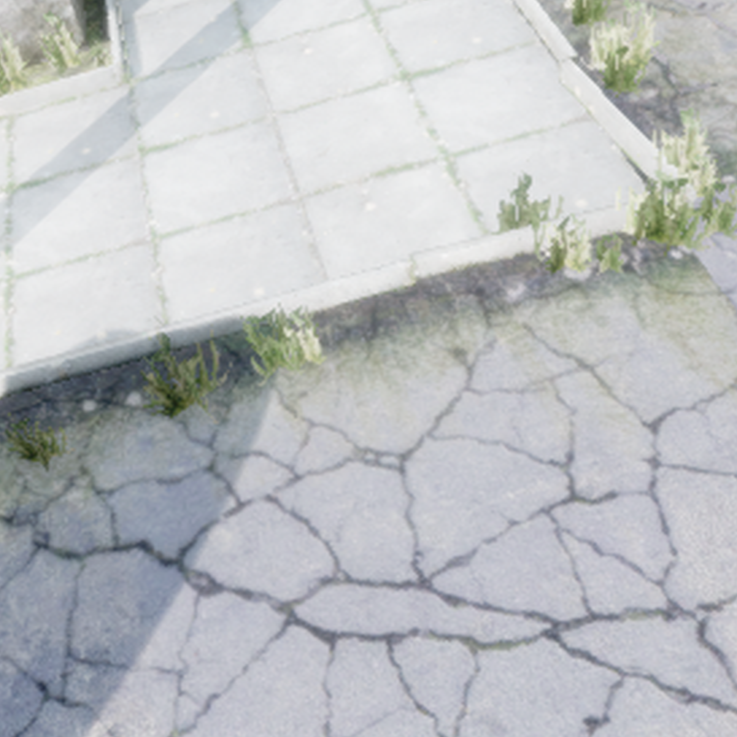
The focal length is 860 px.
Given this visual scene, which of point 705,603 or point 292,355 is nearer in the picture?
point 705,603

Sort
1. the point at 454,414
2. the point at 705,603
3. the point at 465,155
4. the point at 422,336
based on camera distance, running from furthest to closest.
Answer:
the point at 465,155, the point at 422,336, the point at 454,414, the point at 705,603

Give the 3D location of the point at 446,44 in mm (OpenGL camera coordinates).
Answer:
(541, 2339, -6854)

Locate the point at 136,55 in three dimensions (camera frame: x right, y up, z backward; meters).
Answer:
(-1.95, 2.54, -7.40)

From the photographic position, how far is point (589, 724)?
341 cm

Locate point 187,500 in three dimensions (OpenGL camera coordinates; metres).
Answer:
(-0.94, -0.70, -4.35)

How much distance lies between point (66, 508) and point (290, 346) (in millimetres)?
1485

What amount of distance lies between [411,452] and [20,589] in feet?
6.87

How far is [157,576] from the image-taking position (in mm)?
4062

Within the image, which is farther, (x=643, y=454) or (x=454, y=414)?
(x=454, y=414)

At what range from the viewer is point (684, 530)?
3.96m

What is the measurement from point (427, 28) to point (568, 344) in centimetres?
338

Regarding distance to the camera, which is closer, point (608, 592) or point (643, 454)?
point (608, 592)

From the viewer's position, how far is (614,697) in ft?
11.4

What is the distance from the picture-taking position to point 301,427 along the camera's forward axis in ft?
15.0

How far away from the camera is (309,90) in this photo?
264 inches

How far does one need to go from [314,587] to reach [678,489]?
1.74m

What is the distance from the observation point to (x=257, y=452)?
451 cm

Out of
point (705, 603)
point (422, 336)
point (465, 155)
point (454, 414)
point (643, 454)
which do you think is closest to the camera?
point (705, 603)

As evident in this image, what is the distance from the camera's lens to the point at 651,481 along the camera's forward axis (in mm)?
4144

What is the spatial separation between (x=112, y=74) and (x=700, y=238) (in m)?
4.62

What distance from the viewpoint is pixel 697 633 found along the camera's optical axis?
363cm

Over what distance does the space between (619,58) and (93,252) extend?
3.69 meters
